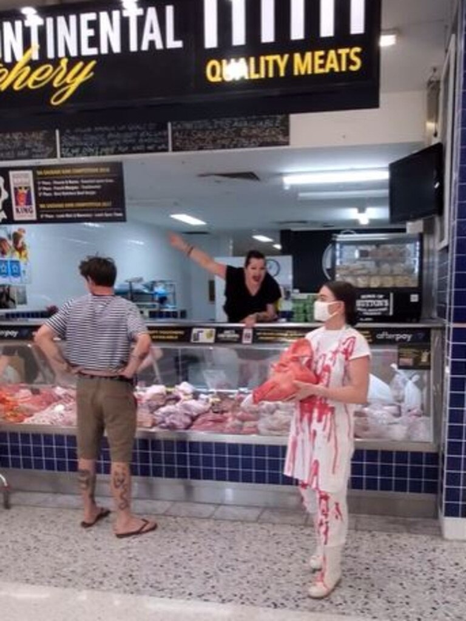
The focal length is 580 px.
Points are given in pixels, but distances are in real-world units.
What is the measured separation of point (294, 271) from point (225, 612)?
36.0 feet

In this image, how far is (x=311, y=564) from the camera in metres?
2.92

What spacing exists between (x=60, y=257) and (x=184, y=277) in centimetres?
694

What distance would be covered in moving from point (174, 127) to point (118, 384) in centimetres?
289

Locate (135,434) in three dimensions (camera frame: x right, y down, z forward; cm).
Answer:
(-61, 78, 363)

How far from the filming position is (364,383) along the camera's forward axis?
2.51 m

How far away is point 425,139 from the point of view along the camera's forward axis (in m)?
5.16

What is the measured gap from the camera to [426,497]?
3.53 metres

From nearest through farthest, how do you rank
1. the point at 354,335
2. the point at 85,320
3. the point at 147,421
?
1. the point at 354,335
2. the point at 85,320
3. the point at 147,421

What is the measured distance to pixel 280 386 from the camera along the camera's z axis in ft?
8.45

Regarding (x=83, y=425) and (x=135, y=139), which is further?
(x=135, y=139)

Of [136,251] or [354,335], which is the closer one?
[354,335]

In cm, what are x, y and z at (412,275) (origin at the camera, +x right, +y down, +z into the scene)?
(135, -26, 433)

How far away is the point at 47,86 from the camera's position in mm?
2732

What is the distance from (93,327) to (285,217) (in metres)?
8.57

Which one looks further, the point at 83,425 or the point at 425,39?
the point at 425,39

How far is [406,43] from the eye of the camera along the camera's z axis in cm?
412

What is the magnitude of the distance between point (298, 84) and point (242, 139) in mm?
2807

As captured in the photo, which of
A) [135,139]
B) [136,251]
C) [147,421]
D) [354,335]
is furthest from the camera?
[136,251]

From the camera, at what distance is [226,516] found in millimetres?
3635

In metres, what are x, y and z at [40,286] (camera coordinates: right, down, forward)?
(-2.68, -0.33, 8.04)

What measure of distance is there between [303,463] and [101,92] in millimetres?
1951

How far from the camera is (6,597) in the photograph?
2711mm
